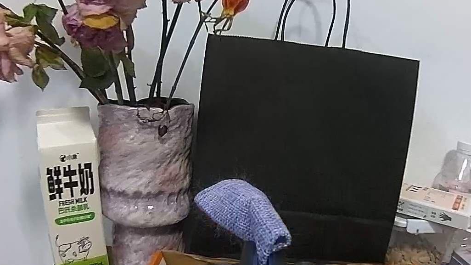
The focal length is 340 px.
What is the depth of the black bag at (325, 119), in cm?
39.1
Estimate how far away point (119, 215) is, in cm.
38.6
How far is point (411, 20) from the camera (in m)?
0.456
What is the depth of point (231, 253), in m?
0.416
